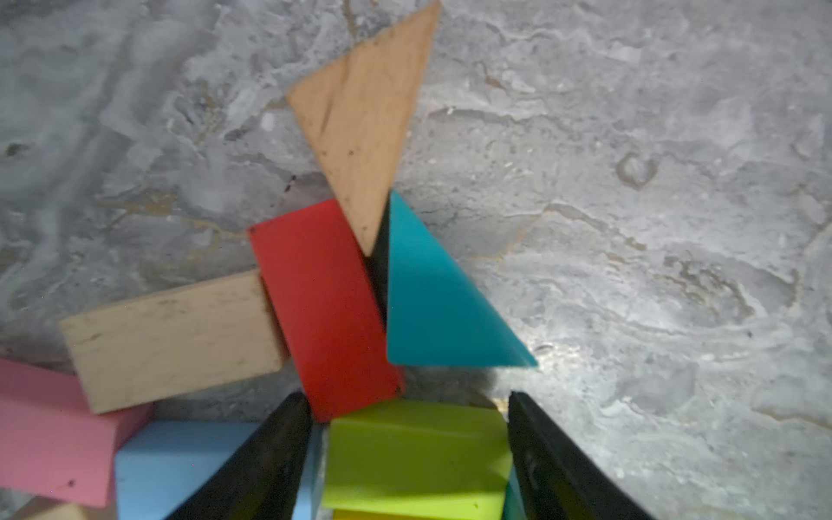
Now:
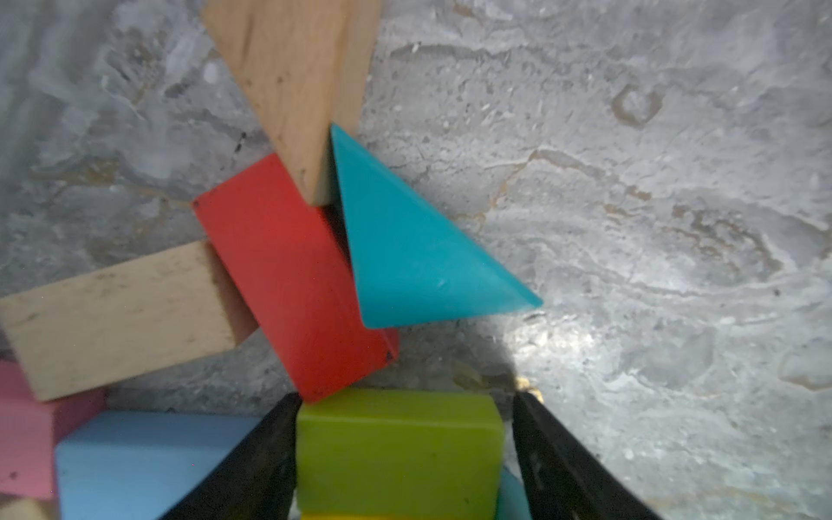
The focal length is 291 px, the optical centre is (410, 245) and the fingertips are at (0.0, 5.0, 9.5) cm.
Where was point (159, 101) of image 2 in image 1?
[219, 143]
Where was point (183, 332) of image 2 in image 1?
[234, 354]
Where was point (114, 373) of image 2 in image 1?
[167, 389]
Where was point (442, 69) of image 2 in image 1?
[472, 130]
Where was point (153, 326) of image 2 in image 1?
[207, 348]
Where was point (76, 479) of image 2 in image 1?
[131, 485]
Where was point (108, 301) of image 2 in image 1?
[169, 325]
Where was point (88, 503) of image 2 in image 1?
[141, 507]
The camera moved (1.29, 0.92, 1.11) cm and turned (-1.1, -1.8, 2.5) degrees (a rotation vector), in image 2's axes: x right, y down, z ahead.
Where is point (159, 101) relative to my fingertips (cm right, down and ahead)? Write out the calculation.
Match in image 1: (219, 143)
Lens distortion: small
Without the rotation = (219, 143) rotated by (1.1, 1.8, -2.5) degrees = (226, 147)
Shift in x = 226 - 159 = 67 px
Pixels from centre = 226 - 410 = -184 px
Depth = (focal length * move right - pixels from centre * move ahead) / shift = (291 * 1.29 - (-184) * 1.11) / 67 = (375.39 - (-204.24)) / 67 = 579.63 / 67 = 8.7 cm
Right of the camera ~ -7.6 cm
Down from the camera ~ -4.0 cm
From the fingertips = (right, down, depth) - fingertips = (-7.6, -4.0, 8.7) - (0.0, 5.0, 9.5) = (-7.6, -9.0, -0.8) cm
If I closed now, would that point be between the fingertips? no
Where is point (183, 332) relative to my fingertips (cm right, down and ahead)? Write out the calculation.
Match in image 1: (234, 354)
Lens distortion: small
Without the rotation = (234, 354) rotated by (1.1, 1.8, -2.5) degrees = (252, 353)
Shift in x = 252 - 183 = 69 px
Pixels from centre = 252 - 410 = -158 px
Depth = (focal length * move right - pixels from centre * move ahead) / shift = (291 * 1.29 - (-158) * 1.11) / 69 = (375.39 - (-175.38)) / 69 = 550.77 / 69 = 8.0 cm
Right of the camera ~ -6.2 cm
Down from the camera ~ 2.2 cm
From the fingertips = (right, down, depth) - fingertips = (-6.2, 2.2, 8.0) - (0.0, 5.0, 9.5) = (-6.2, -2.8, -1.5) cm
If I closed now, would that point be between the fingertips? no
